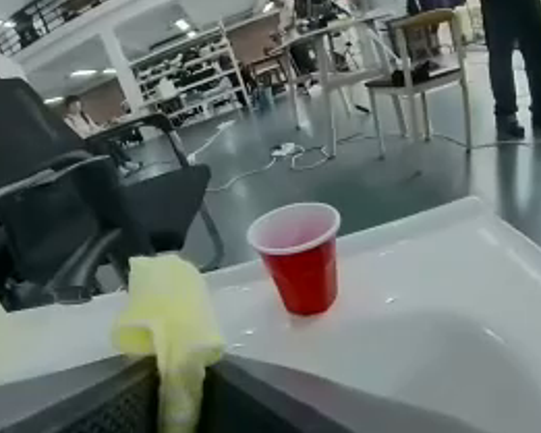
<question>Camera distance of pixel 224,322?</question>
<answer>About 28.8 centimetres.</answer>
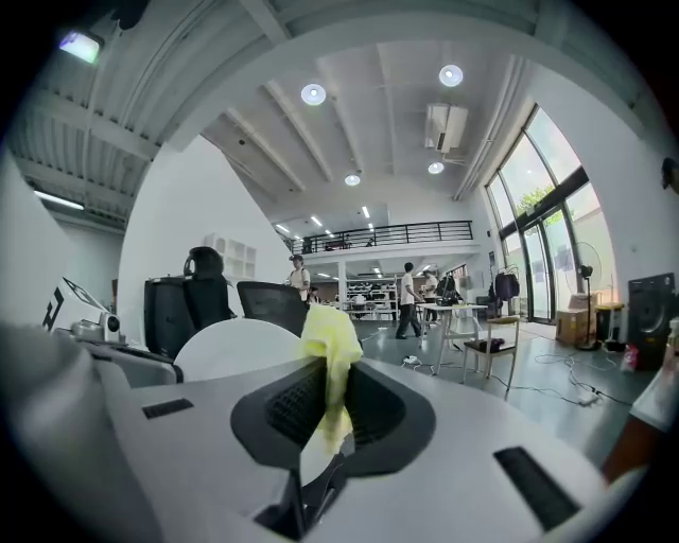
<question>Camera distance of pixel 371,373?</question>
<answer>About 7.6 centimetres.</answer>
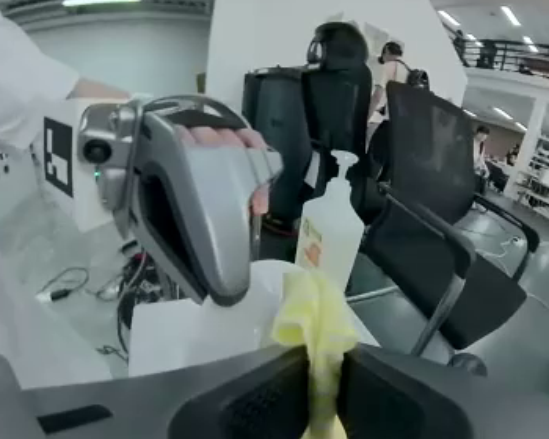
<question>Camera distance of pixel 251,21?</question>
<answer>About 154.2 centimetres.</answer>
